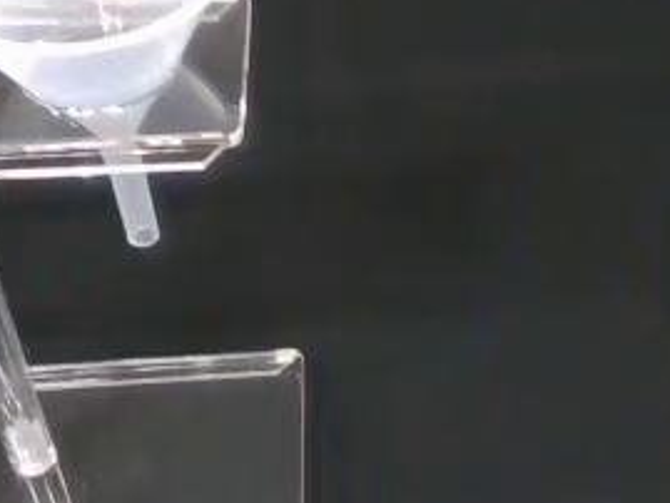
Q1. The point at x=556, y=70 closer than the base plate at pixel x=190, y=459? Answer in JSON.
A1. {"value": false}

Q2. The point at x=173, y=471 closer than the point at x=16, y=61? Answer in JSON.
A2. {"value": false}

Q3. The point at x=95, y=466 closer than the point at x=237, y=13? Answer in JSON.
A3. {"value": false}

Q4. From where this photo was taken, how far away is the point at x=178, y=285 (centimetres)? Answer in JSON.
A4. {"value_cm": 65.3}

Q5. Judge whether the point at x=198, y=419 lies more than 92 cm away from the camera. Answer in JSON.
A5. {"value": false}

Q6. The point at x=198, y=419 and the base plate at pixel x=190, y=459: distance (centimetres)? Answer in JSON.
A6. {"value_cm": 2.0}

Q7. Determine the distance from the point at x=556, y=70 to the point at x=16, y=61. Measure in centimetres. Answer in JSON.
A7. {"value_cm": 38.1}

